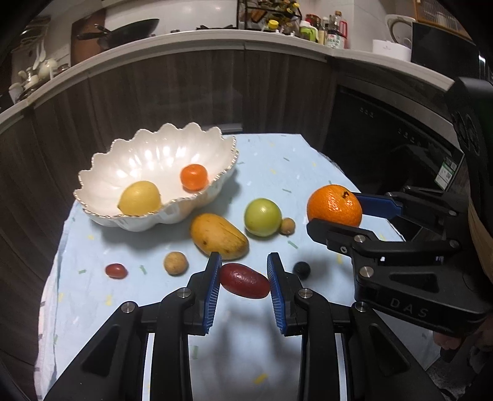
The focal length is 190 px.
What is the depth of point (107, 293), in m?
0.167
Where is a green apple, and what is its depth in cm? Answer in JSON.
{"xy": [262, 217], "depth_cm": 22.3}
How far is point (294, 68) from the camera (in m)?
0.573
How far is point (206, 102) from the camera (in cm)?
61.3
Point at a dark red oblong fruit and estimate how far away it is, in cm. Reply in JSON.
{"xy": [245, 281], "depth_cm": 10.2}
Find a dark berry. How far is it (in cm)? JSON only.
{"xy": [301, 270], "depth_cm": 20.0}
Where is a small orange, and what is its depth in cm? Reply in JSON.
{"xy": [193, 176], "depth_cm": 28.2}
